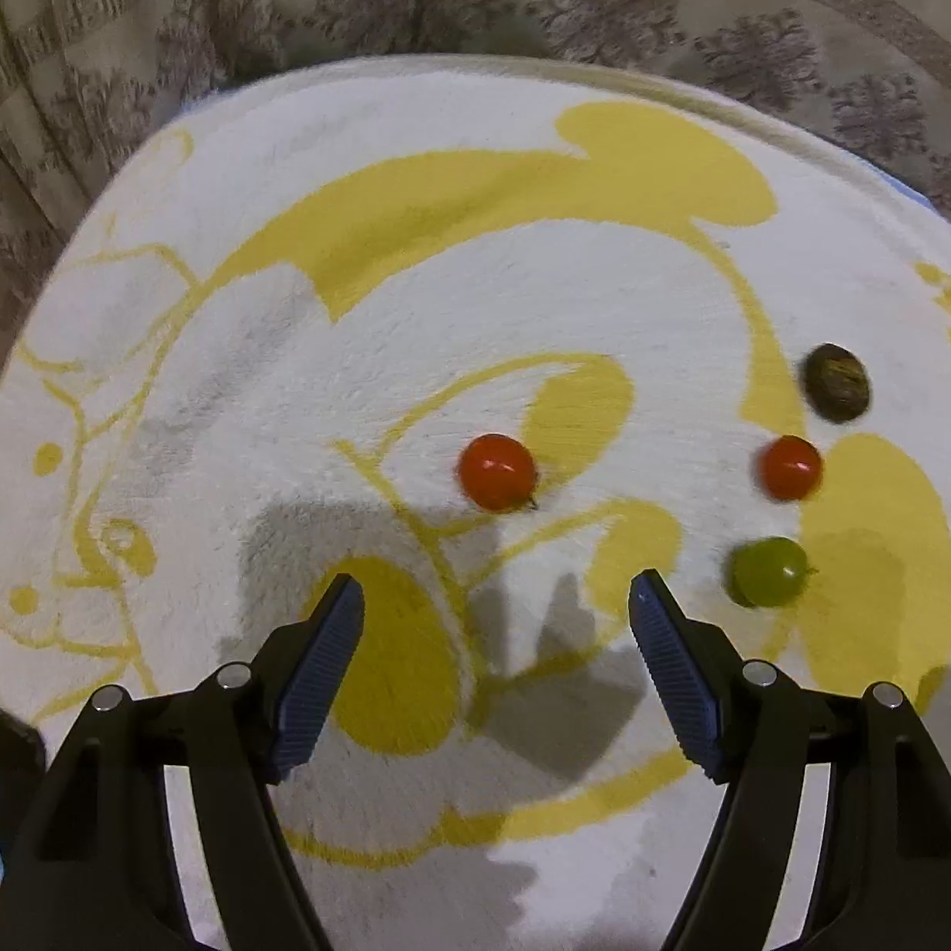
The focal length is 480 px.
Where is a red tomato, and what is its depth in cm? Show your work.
Pixel: (499, 477)
Opposite edges: (469, 444), (527, 503)
Span in pixels = sqrt((527 - 469)**2 + (503 - 444)**2) = 83 px
Real span ~ 2.9 cm
Depth = focal length * real span / span in pixels = 480 * 2.9 / 83 = 16.8 cm
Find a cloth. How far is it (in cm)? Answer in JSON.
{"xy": [348, 271], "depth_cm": 19.9}
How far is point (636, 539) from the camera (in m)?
0.17
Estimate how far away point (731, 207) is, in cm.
23.7
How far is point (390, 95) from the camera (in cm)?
25.3
